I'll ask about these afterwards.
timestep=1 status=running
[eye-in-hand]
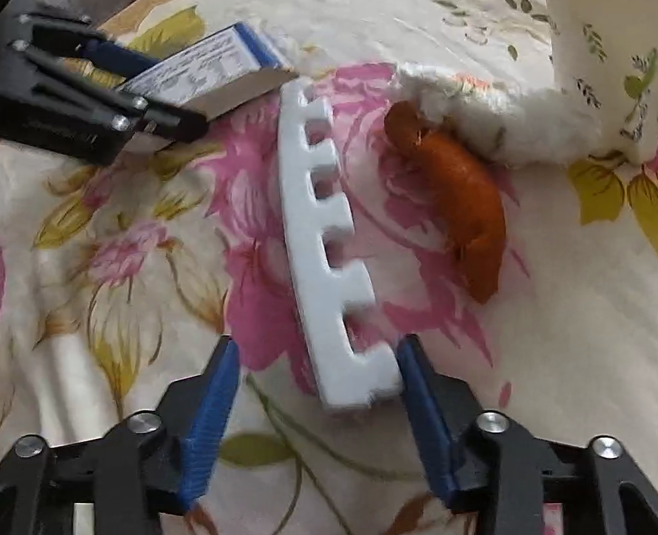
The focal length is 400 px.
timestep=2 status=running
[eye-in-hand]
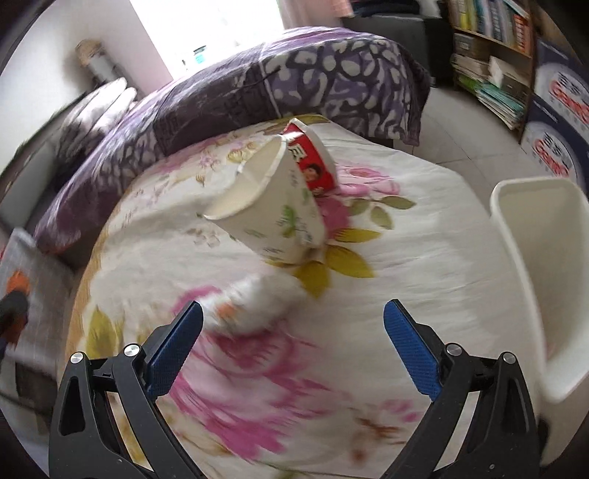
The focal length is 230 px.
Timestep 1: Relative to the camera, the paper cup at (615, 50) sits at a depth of 92 mm.
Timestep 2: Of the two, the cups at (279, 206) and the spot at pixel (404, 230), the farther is the spot at pixel (404, 230).
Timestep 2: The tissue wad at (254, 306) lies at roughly 145 mm from the camera.
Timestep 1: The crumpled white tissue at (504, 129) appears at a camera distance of 123 mm.
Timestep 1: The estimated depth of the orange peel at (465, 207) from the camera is 121 mm.
